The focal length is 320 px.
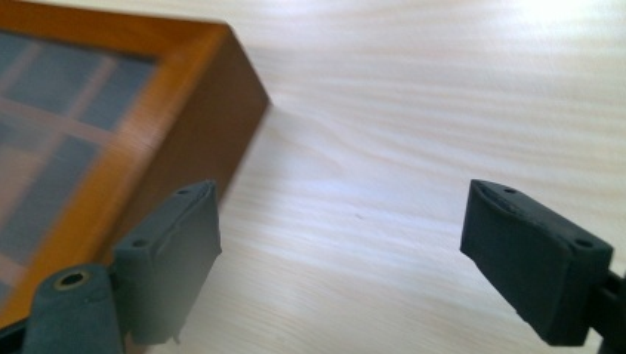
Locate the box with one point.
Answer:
(110,126)

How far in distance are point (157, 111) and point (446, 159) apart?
0.463 feet

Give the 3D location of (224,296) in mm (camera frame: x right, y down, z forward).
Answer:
(-44, 60, 160)

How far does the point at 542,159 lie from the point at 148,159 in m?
0.181

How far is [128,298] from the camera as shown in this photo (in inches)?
2.59

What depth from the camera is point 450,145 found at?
16.5cm

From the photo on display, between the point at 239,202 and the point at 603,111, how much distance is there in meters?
0.189

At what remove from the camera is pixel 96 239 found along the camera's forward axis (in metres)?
0.126

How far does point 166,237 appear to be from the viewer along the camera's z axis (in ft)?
0.232

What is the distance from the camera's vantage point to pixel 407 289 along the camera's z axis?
143mm

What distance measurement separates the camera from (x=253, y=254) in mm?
165

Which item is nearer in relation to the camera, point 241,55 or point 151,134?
point 151,134

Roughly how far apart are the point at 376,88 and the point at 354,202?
0.233 ft

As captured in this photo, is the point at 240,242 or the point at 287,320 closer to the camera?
the point at 287,320

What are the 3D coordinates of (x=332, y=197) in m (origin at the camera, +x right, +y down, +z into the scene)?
(0.010, 0.011, 0.168)

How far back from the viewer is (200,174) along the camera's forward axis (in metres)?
0.164

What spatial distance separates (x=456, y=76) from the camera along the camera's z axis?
0.592ft

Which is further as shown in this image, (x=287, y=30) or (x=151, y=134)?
(x=287, y=30)
